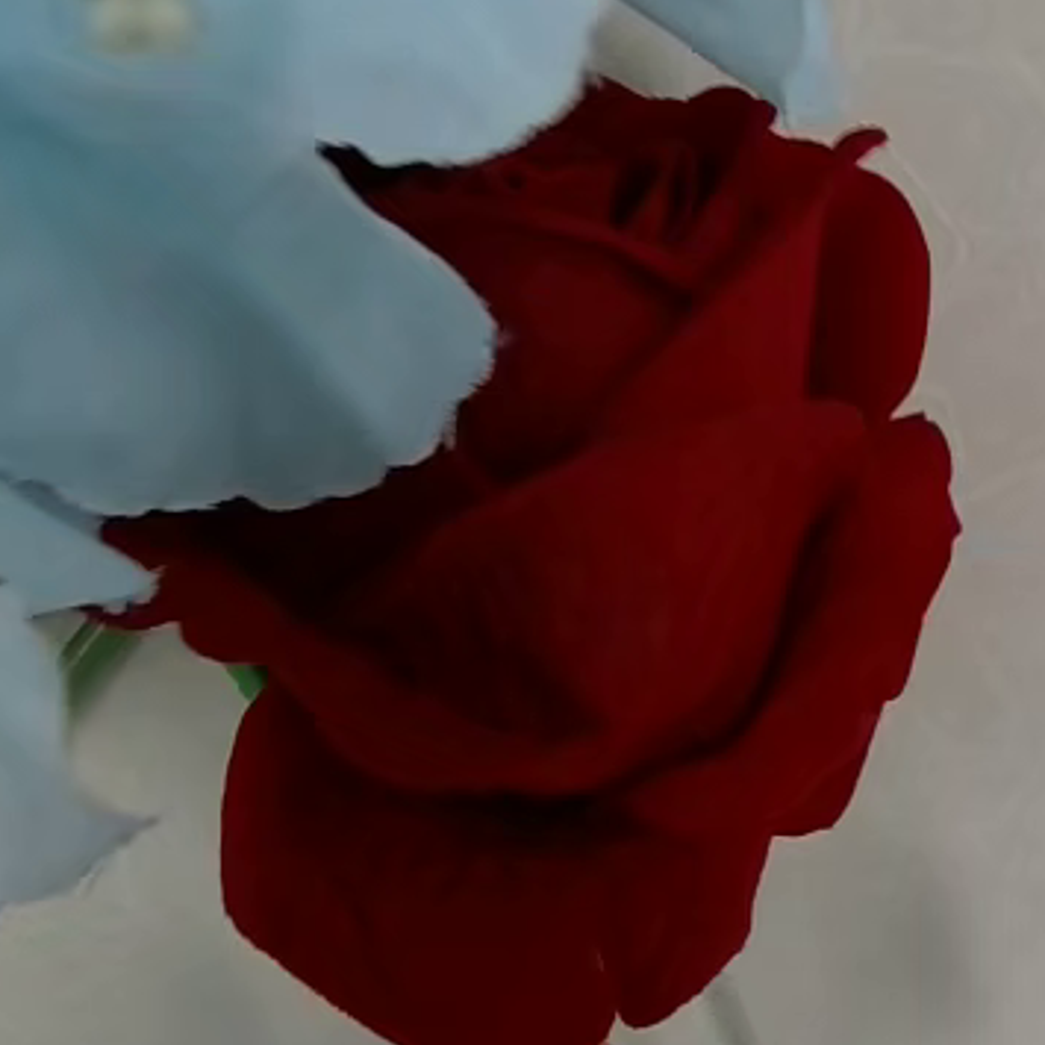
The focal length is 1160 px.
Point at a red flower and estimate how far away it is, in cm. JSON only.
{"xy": [540, 731], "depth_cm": 9.2}
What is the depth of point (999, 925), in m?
0.15
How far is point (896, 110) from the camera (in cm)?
13.1
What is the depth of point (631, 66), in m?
0.13
